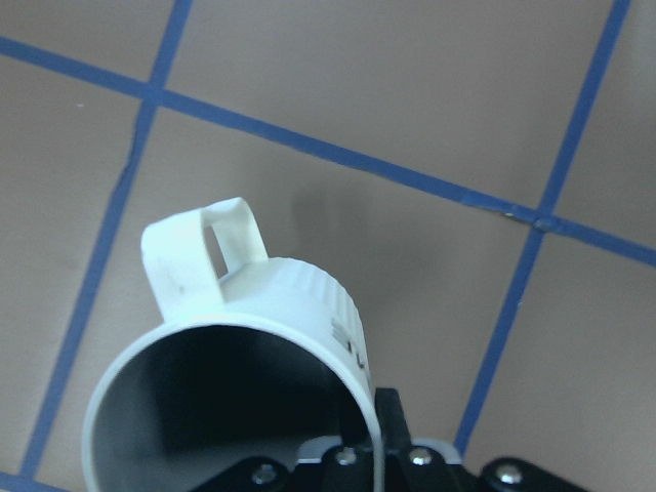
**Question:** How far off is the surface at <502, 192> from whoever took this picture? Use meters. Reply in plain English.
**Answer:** That's 0.282 m.

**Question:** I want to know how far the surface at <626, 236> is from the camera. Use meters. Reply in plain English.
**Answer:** Approximately 0.288 m.

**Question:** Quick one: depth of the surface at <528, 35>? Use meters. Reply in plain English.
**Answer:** That's 0.280 m.

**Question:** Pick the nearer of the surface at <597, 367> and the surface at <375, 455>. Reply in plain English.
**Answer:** the surface at <375, 455>

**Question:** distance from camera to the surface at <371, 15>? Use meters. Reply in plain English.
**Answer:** It's roughly 0.273 m from the lens.

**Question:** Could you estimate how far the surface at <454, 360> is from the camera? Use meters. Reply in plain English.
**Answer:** The surface at <454, 360> sits about 0.284 m away.

